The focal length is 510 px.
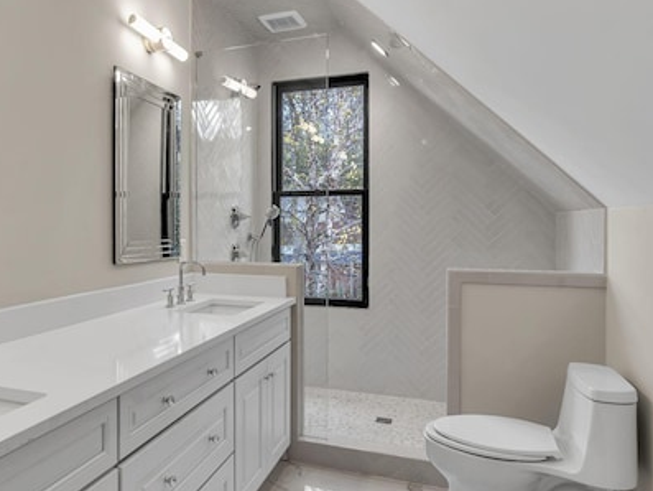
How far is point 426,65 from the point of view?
2.59m

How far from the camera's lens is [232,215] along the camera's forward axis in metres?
2.96

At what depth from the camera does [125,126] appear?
2.16 metres

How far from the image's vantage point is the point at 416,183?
11.7 ft

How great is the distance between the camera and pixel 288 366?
2.57 meters

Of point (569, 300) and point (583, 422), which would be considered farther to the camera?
point (569, 300)

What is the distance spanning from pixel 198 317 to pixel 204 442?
1.92 ft

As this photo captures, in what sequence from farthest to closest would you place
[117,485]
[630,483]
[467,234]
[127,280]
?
[467,234]
[127,280]
[630,483]
[117,485]

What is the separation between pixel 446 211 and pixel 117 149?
222cm

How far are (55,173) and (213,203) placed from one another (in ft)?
3.89

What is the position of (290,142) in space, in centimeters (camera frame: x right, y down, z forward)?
(-22, -61, 299)

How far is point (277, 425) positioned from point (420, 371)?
1.48 meters

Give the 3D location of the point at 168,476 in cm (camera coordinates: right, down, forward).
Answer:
(-44, 64, 139)

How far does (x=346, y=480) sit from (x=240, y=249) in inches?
50.4

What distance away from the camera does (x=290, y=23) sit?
3.07 meters

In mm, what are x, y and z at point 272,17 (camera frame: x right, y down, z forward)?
(-327, -1343, 2946)

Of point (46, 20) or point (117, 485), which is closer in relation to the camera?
point (117, 485)

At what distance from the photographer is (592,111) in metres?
1.44

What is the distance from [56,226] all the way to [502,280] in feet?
6.17

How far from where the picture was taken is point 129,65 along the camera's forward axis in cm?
221

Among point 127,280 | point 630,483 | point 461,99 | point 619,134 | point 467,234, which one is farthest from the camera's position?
point 467,234

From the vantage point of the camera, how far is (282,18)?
9.79 feet

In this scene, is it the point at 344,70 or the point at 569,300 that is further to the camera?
the point at 344,70
